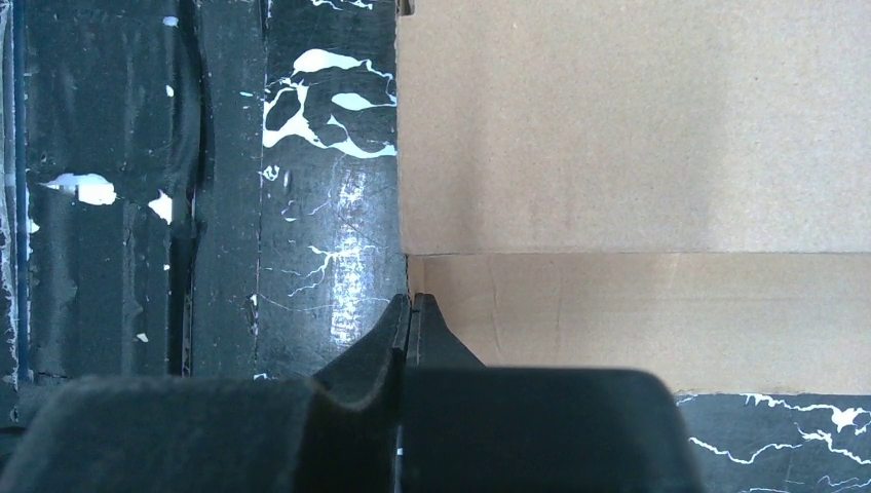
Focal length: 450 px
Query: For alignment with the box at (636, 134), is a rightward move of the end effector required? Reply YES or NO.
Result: YES
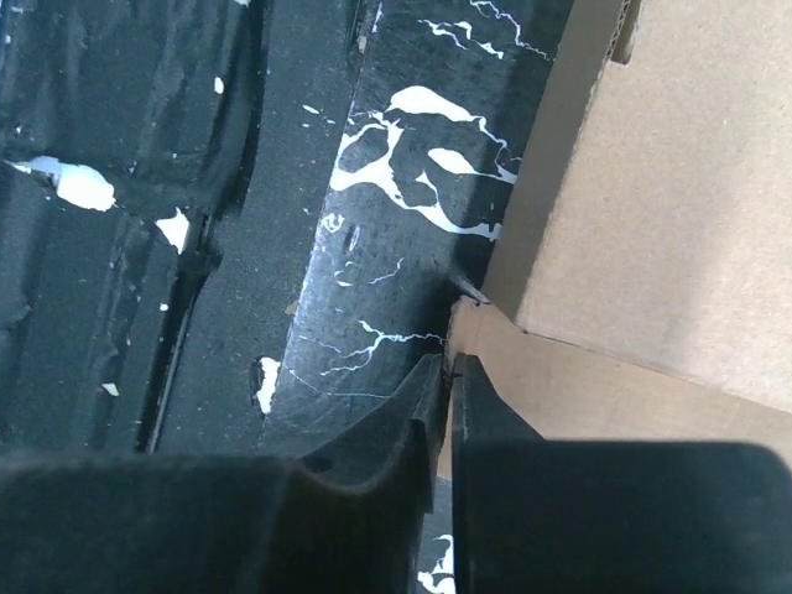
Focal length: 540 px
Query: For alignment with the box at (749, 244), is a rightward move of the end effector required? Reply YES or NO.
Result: YES
